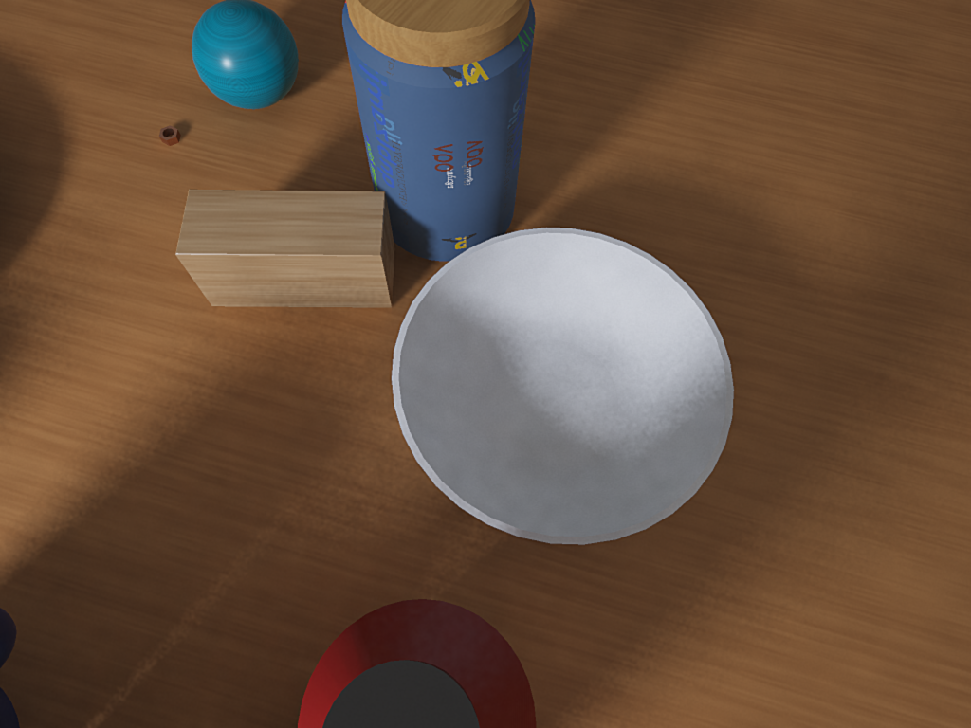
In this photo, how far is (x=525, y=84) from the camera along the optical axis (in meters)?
0.281

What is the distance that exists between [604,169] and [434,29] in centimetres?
18.2

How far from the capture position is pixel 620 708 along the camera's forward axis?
11.08 inches

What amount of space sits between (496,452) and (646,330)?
96mm

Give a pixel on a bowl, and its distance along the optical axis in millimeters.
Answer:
(562, 386), 334 millimeters

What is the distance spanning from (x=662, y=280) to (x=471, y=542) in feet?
0.499

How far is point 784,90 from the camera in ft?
1.387

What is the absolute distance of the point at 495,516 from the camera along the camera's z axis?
0.276 m

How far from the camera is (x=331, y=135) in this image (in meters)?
0.398

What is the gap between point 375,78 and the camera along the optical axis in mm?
256

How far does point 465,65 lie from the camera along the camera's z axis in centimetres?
24.9

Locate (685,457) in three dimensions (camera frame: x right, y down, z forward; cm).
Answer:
(8.8, 4.1, 29.8)

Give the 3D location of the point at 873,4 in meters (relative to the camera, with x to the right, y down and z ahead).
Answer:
(0.262, -0.243, 0.457)

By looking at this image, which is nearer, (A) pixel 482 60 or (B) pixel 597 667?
(A) pixel 482 60

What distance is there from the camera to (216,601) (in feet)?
0.962

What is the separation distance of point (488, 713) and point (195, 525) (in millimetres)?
203

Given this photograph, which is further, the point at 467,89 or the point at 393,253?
the point at 393,253

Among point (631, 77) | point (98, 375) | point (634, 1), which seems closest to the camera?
point (98, 375)

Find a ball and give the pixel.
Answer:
(245,53)
